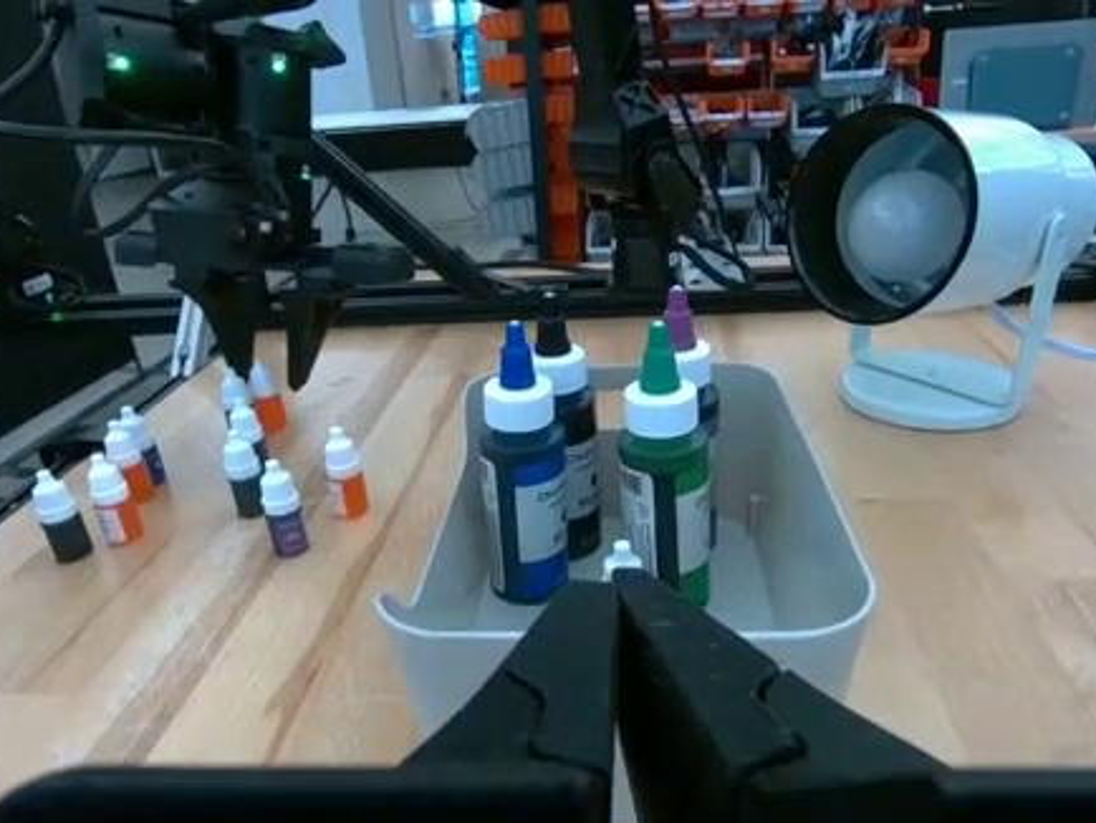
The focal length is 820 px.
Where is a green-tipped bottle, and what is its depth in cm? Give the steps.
Location: (665, 438)
Edge pixels: (622, 466), (708, 461)
Size in the image = √((708 − 622)² + (466 − 461)²) = 86 px
Real size ≈ 3.2 cm
Depth = focal length × real size / size in the image = 820 × 3.2 / 86 = 30.5 cm
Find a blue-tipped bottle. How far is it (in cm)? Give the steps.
Location: (524, 443)
Edge pixels: (519, 324), (526, 601)
Size in the image = √((526 − 519)² + (601 − 324)²) = 277 px
Real size ≈ 11.5 cm
Depth = focal length × real size / size in the image = 820 × 11.5 / 277 = 34.0 cm
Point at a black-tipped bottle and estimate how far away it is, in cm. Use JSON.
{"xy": [559, 354], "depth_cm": 34.0}
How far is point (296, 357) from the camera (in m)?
0.512
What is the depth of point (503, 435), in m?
0.314
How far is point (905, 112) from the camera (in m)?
0.410
